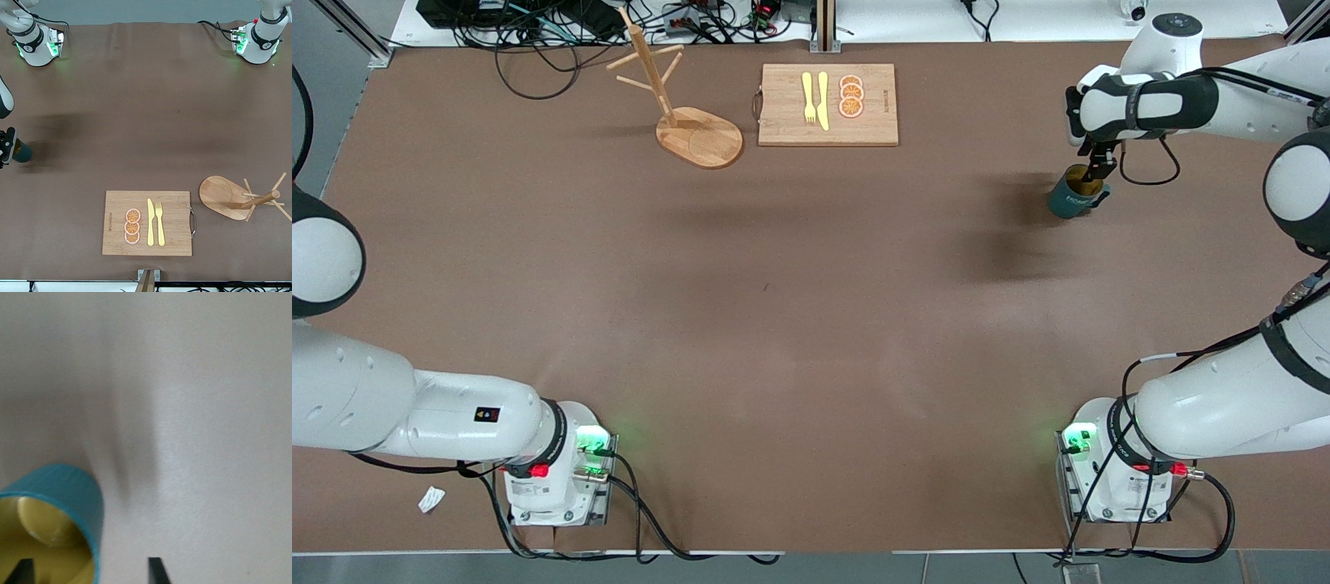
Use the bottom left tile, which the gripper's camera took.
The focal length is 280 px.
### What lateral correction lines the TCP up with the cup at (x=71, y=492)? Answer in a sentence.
The TCP must translate sideways to align with the cup at (x=71, y=492), by 0.4 inches to the left.

